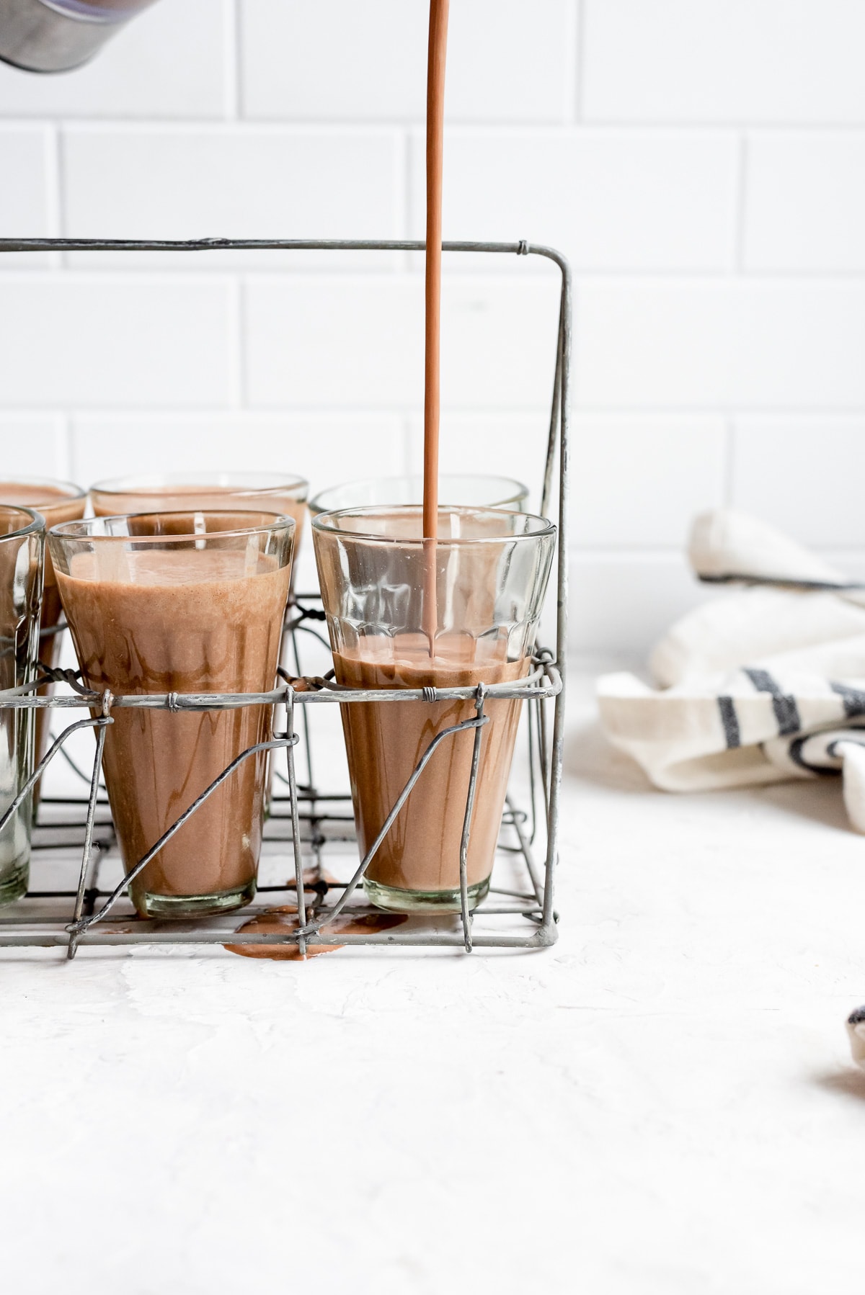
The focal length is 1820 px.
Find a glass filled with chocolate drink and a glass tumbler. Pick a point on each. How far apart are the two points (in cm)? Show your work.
Glass filled with chocolate drink: pixel (182, 647), depth ≈ 48.9 cm
Glass tumbler: pixel (422, 658), depth ≈ 50.0 cm
Gap across the image ≈ 6.5 cm
Depth gap = 50.0 − 48.9 = 1.1 cm
Distance = √(gap across the image² + depth gap²) = √(6.5² + 1.1²) = 6.6 cm
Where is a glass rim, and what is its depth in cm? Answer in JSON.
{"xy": [170, 539], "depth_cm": 47.9}
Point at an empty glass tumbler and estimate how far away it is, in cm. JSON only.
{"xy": [414, 493], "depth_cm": 57.0}
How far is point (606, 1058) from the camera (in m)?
0.451
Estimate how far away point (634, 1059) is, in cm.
45.1
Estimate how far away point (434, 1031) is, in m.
0.462
